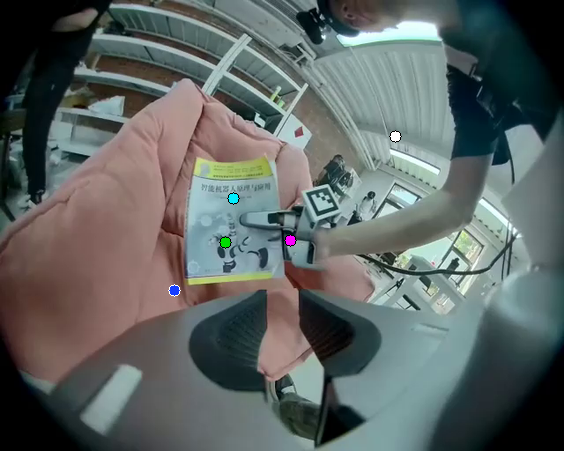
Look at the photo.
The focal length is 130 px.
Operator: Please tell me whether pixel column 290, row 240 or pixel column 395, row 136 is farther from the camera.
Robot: Pixel column 395, row 136.
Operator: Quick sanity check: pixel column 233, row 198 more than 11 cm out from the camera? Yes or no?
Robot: Yes.
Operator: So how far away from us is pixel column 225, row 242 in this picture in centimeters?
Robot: 23 cm.
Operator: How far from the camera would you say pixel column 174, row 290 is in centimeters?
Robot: 20 cm.
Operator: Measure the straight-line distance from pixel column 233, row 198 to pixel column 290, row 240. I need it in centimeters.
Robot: 14 cm.
